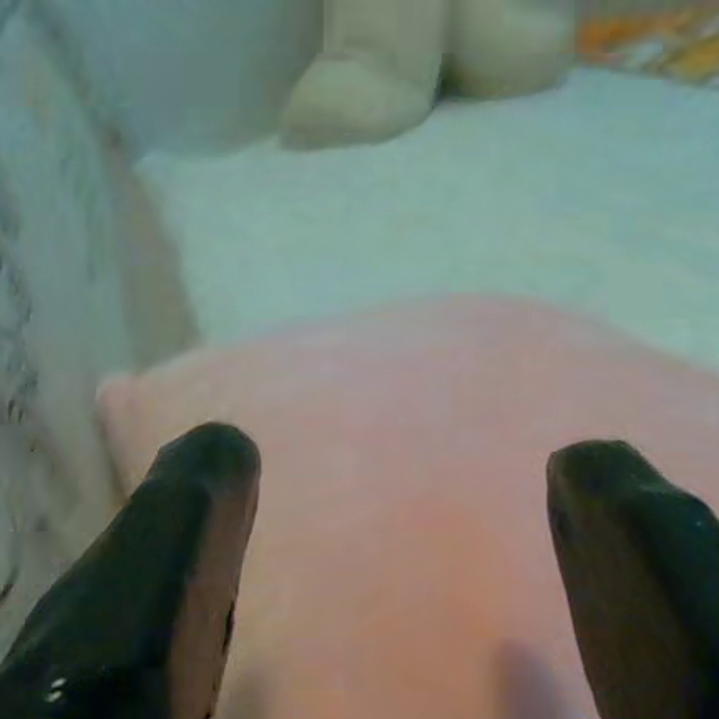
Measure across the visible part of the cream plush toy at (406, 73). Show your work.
Actual size: about 38.4 cm
Edges: (306, 73), (563, 73)
Size in pixels = 563 - 306 = 257 px
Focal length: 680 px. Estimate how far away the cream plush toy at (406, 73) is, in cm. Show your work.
Distance = focal length * actual size / size in pixels = 680 * 38.4 / 257 = 101.6 cm
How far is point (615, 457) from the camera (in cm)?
9.1
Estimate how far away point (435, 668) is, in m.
0.142
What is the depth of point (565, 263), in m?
0.572
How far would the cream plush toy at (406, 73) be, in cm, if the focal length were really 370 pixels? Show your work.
Distance = focal length * actual size / size in pixels = 370 * 38.4 / 257 = 55.3 cm
